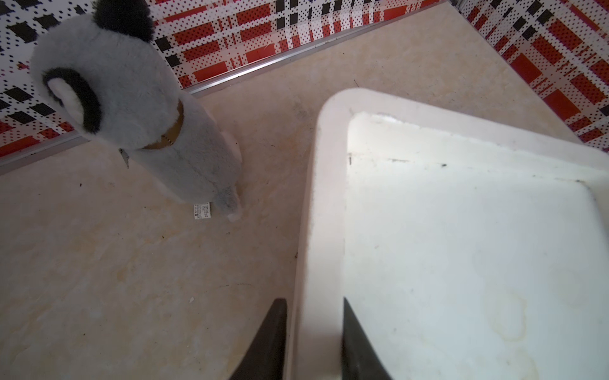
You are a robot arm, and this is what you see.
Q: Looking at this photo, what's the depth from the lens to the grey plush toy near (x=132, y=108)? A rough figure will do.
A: Around 20 cm
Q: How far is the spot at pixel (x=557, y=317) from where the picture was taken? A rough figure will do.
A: Around 12 cm
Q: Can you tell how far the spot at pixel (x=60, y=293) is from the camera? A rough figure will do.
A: Around 31 cm
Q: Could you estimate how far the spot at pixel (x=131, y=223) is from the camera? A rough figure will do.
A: Around 34 cm
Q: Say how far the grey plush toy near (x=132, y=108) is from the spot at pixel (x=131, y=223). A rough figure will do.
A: Around 22 cm
